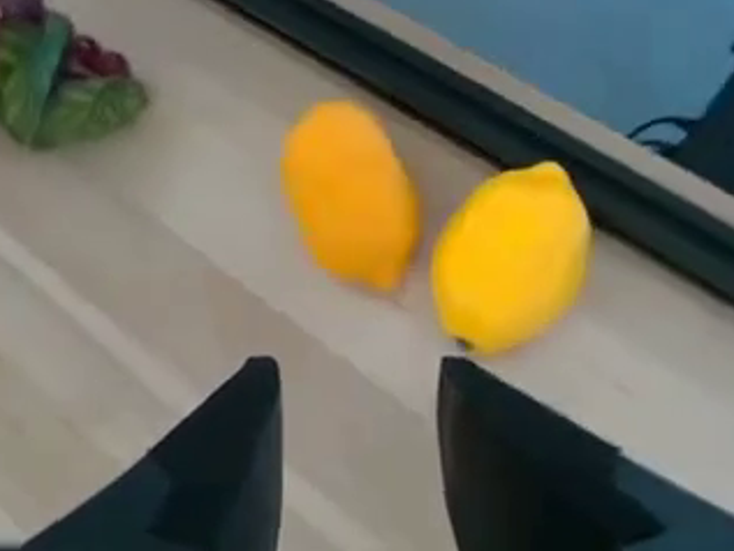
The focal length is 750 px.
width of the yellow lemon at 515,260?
5.8 cm
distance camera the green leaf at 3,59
30.8 cm
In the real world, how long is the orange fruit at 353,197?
7.6 cm
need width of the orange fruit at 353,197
4.5 cm
